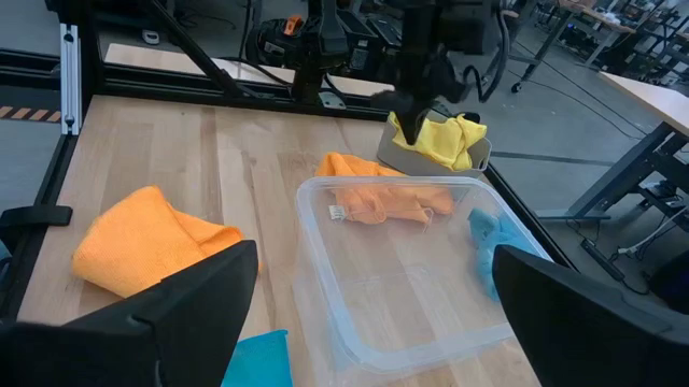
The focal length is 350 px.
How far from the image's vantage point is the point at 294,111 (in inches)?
27.12

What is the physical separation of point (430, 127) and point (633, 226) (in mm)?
2768

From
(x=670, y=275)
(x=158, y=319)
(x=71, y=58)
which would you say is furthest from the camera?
(x=670, y=275)

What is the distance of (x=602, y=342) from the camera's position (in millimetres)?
68

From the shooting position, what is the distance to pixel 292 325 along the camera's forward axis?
15.16 inches

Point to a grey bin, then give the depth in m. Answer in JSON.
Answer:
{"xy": [404, 157], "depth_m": 0.628}

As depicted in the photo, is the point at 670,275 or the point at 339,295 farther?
the point at 670,275

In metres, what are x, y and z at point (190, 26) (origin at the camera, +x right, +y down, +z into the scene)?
(-1.197, -1.294, 2.659)

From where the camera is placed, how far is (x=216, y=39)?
8.712 feet

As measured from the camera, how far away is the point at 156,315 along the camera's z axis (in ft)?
0.20

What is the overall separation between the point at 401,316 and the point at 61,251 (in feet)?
1.27

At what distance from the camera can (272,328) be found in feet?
1.23

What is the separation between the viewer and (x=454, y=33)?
1.485ft

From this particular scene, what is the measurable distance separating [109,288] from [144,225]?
0.07 meters

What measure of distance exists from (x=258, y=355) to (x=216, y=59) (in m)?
0.61

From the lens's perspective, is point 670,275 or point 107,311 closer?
point 107,311

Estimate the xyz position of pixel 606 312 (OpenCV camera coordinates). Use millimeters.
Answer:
(50, 23, 67)

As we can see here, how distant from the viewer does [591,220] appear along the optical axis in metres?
2.42
